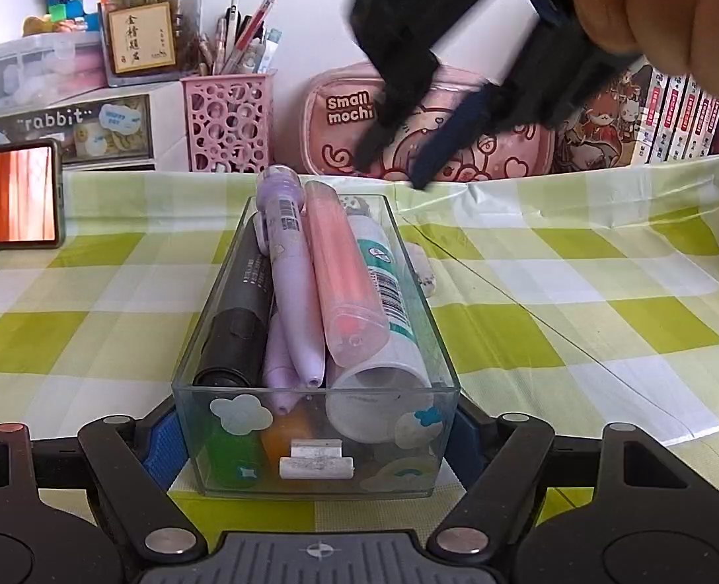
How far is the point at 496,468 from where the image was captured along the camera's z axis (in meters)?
0.080

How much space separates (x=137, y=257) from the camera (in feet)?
0.916

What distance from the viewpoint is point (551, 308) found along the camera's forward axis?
242 millimetres

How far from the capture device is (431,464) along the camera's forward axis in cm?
12.4

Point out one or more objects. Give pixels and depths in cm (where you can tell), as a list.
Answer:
- pink pencil case (513, 148): 39.4 cm
- black marker (235, 310)
- clear plastic box (386, 396)
- white eraser (421, 267)
- pink highlighter (343, 271)
- purple pen (290, 291)

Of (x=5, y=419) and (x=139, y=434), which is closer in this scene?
(x=139, y=434)

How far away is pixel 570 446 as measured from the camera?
0.089 m

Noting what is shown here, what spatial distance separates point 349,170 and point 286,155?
0.281 ft

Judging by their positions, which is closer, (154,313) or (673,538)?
(673,538)

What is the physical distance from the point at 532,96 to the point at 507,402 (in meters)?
0.115

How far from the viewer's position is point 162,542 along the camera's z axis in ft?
0.190

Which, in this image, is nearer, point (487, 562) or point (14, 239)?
point (487, 562)

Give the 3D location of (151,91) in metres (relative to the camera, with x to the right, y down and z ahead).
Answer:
(-0.135, -0.132, 0.286)

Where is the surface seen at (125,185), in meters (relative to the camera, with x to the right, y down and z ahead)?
(-0.154, -0.071, 0.297)

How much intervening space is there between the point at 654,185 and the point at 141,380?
368 millimetres

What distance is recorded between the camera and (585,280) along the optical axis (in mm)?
271

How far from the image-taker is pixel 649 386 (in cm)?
18.3

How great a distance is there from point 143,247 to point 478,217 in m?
0.233
